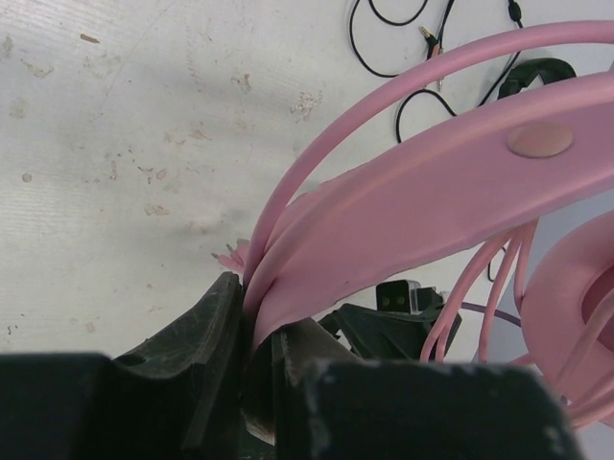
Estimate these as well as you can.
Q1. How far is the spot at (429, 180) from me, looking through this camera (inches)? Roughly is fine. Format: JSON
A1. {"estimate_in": 4}

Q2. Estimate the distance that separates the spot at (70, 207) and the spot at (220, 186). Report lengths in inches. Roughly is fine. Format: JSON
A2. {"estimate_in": 5}

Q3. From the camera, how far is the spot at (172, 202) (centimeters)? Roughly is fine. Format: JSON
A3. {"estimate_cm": 36}

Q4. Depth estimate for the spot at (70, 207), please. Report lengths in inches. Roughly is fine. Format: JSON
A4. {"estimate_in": 12}

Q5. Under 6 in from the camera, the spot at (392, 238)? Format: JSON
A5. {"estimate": true}

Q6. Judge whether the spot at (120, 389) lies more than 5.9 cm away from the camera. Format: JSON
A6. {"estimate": false}

